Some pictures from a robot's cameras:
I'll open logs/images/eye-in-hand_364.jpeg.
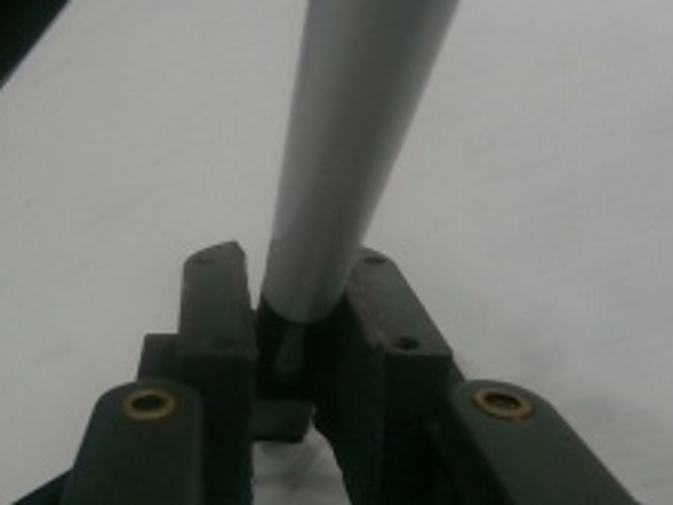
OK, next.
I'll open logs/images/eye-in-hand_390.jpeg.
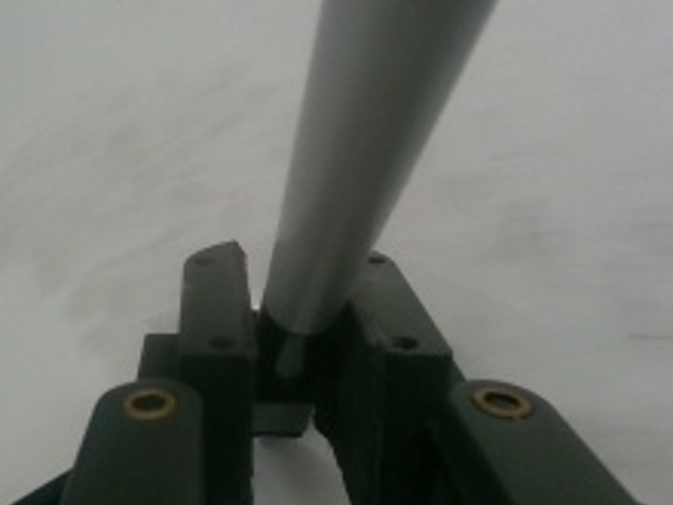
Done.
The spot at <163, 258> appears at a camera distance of 0.14 metres.
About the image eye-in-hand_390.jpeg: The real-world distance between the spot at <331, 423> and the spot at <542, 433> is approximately 0.03 metres.
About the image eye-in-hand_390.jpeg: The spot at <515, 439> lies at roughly 0.07 metres from the camera.
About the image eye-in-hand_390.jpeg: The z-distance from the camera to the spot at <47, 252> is 0.15 metres.
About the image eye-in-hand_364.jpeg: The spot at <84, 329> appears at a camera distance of 0.14 metres.
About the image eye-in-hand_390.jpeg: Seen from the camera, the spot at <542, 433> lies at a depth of 0.07 metres.
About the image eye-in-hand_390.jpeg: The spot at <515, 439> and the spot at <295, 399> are 0.04 metres apart.
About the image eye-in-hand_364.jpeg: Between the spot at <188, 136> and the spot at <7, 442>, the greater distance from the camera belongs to the spot at <188, 136>.
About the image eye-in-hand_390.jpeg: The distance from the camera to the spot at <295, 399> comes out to 0.09 metres.
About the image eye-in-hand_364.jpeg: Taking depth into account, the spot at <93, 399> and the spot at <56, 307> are 0.03 metres apart.
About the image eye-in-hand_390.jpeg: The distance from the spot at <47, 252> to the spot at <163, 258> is 0.03 metres.
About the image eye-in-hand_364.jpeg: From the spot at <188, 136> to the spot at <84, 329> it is 0.05 metres.
